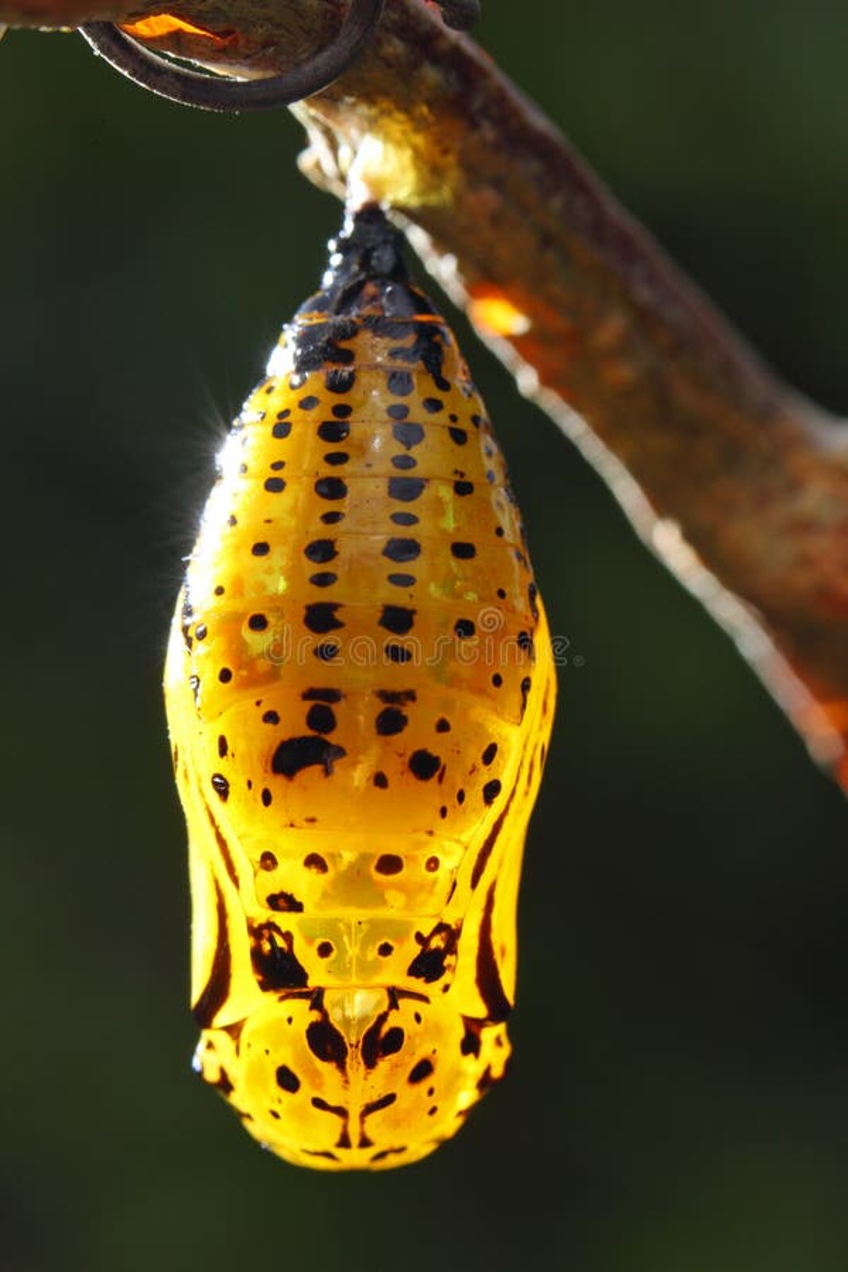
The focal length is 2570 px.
Longest side of the translucent yellow shell at (x=356, y=731) — how long?
Answer:
0.028 metres
Give your best guess for how wide the translucent yellow shell at (x=356, y=731) is.
Answer:
0.011 metres
